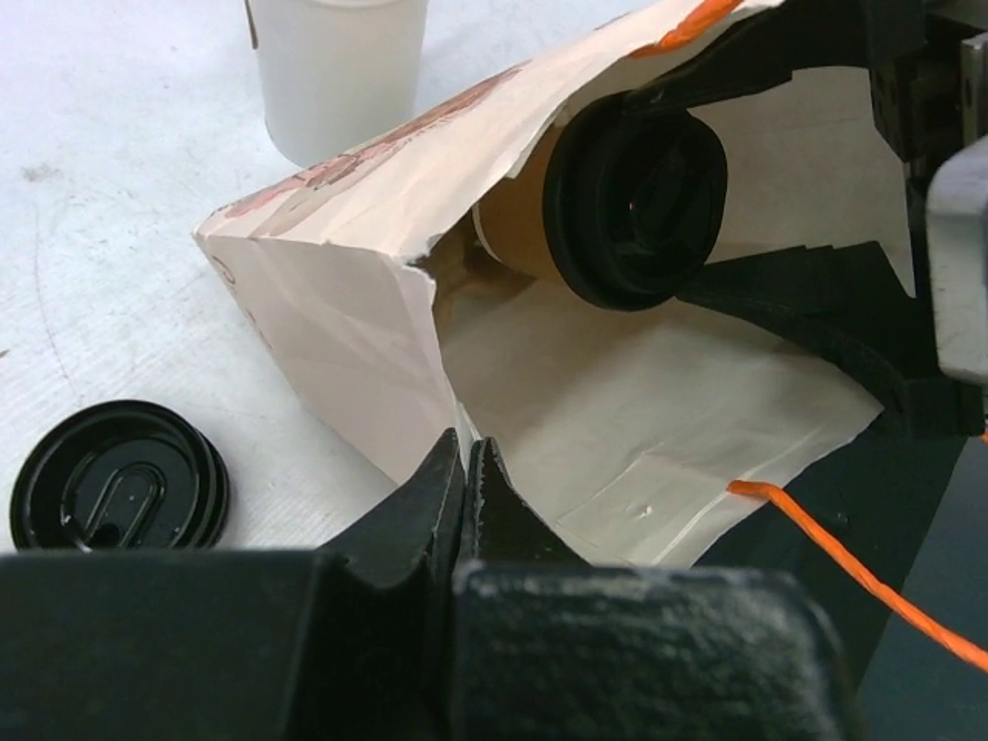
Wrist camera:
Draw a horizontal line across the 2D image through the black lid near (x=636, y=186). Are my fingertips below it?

Yes.

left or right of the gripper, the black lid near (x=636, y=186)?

For alignment with the black lid near (x=636, y=186), the direction of travel is right.

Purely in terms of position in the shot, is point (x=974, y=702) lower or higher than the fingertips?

In the shot, point (x=974, y=702) appears lower than the fingertips.

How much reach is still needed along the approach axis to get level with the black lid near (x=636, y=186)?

The along-axis distance from the fingertips to the black lid near (x=636, y=186) works out to 5.0 in.

